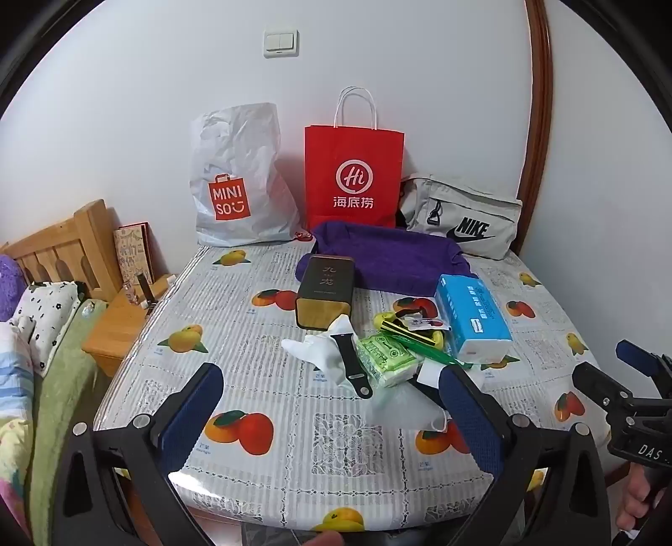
Question: Estimate depth: the surface at column 455, row 332.
Answer: 0.352 m

Question: Which of the two, the surface at column 442, row 288 or the surface at column 175, row 366, is further from the camera?
Answer: The surface at column 442, row 288

Question: What's the depth of the surface at column 281, row 172 in this frame?
Answer: 0.651 m

Question: Please estimate how far the surface at column 455, row 332 lies from the surface at column 200, row 420.
Answer: 0.359 m

